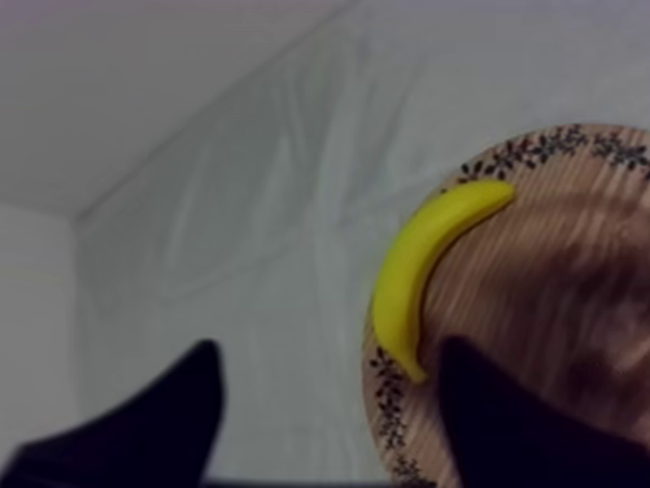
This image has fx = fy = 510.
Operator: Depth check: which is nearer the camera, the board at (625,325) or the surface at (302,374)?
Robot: the board at (625,325)
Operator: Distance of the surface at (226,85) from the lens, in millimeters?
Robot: approximately 542 mm
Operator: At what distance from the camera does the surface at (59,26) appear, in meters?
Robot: approximately 0.404 m
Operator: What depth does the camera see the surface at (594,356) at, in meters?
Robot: approximately 0.279 m
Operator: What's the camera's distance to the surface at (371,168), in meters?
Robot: approximately 0.413 m
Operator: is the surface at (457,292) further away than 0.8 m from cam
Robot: no
